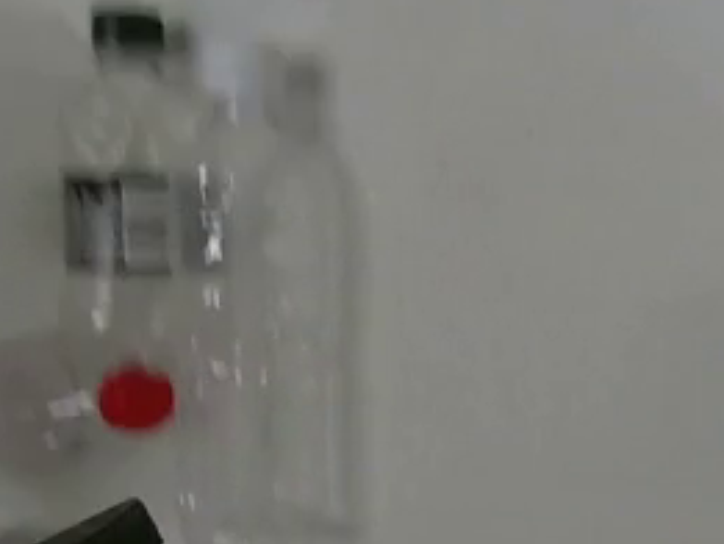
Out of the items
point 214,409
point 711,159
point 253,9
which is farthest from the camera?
point 214,409

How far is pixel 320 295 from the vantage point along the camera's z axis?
478 millimetres

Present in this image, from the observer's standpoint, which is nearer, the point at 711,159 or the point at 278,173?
the point at 711,159

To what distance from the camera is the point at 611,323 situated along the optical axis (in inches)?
15.18

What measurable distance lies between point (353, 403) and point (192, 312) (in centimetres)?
8.9

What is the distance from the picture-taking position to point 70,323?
50.4cm

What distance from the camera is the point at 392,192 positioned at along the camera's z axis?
1.465ft

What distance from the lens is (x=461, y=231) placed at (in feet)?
1.395

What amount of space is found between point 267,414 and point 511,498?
0.445 ft

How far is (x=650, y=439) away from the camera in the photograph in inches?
14.93

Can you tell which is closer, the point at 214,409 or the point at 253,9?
the point at 253,9

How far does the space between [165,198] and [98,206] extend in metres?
0.027

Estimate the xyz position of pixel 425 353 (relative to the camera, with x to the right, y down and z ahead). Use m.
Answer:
(0.026, 0.034, 0.443)

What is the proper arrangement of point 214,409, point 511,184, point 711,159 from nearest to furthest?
point 711,159
point 511,184
point 214,409

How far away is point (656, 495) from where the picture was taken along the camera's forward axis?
0.379m

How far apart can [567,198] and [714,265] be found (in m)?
0.061

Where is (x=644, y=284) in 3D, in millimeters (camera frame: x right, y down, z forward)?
(99, 4, 375)

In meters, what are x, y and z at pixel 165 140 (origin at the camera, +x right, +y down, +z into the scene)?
(-0.083, -0.056, 0.498)

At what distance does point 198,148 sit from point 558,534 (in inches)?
9.36

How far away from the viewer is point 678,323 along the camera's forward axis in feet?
1.207

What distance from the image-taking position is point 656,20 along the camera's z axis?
0.364 meters

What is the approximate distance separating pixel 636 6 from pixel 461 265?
0.118 meters
